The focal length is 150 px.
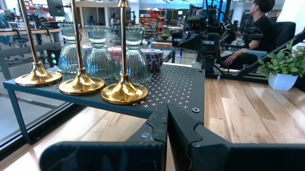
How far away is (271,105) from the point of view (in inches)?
19.09

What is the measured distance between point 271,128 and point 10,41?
4353 mm

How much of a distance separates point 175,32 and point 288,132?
0.469 meters

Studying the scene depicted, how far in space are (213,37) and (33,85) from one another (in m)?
0.546

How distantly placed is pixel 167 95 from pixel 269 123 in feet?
1.114

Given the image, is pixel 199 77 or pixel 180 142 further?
pixel 199 77

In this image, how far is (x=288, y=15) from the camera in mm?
1780

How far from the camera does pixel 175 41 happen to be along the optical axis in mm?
618

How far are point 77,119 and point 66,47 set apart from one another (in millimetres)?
183

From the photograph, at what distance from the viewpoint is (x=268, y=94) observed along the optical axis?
0.560 meters

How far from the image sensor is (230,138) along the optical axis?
0.342m

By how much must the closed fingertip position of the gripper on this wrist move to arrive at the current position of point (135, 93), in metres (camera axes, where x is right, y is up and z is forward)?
(-0.035, 0.011, 0.099)

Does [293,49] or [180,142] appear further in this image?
[293,49]

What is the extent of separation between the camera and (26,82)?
238 millimetres

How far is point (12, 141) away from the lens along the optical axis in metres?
0.296

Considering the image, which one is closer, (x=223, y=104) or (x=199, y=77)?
(x=199, y=77)

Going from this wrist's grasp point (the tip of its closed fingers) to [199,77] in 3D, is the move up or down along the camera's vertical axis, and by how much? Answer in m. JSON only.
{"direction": "up", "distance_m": 0.039}

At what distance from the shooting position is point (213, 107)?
46.6cm

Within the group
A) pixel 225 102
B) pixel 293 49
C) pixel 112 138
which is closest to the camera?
pixel 112 138

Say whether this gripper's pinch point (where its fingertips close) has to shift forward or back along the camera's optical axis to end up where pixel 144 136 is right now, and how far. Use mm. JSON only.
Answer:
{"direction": "back", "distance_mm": 47}

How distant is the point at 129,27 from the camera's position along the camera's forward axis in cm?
25.1

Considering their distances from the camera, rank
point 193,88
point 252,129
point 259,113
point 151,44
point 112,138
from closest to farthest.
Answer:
point 193,88, point 112,138, point 252,129, point 259,113, point 151,44

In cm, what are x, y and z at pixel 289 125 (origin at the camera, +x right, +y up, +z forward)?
(34.9, -9.8, 39.2)

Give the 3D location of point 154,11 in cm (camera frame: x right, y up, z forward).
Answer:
(1.1, 150.7, 302.7)

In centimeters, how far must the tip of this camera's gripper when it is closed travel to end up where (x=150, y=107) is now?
8.6

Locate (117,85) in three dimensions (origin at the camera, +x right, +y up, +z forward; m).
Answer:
(-0.050, 0.002, 0.213)

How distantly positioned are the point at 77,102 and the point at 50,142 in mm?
174
